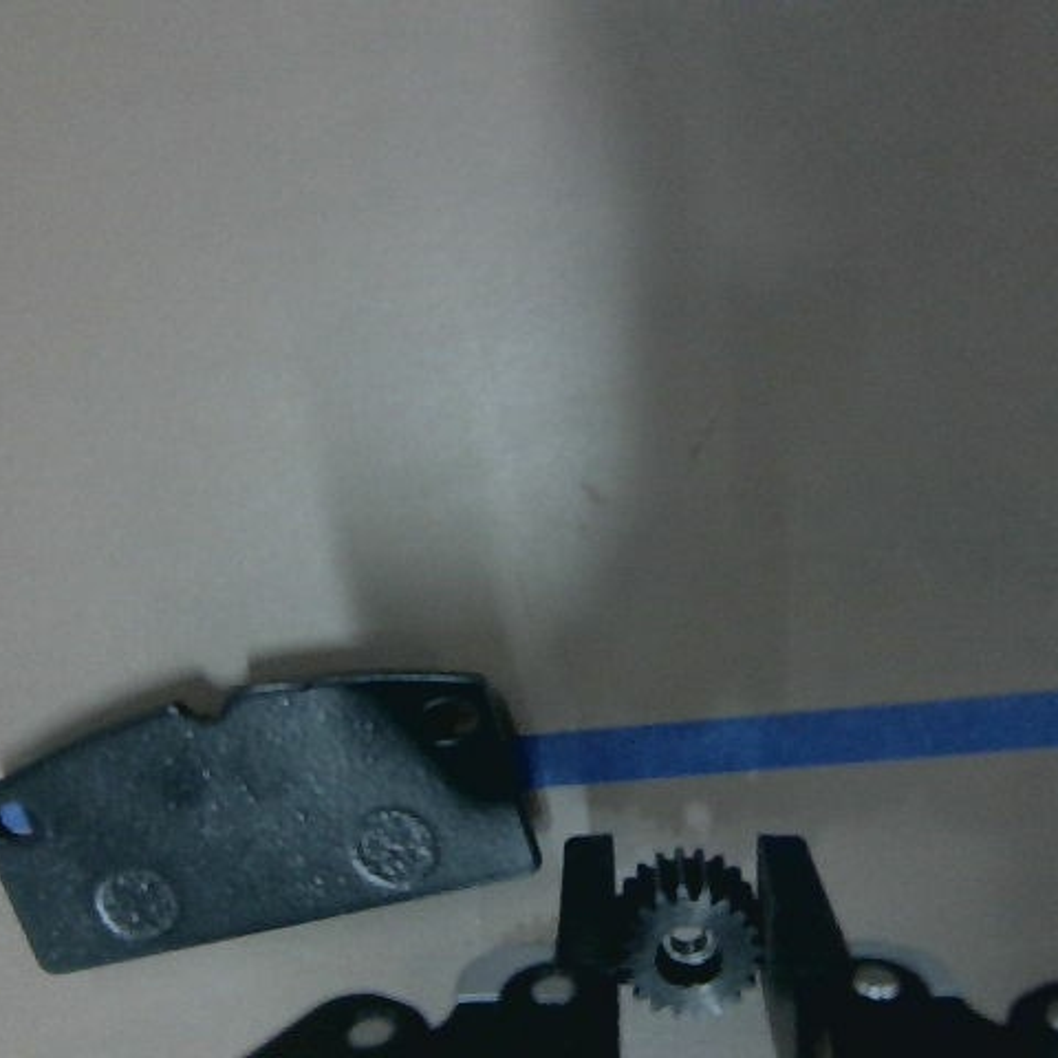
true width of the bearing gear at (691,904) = 0.018m
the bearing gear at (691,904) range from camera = 0.142m
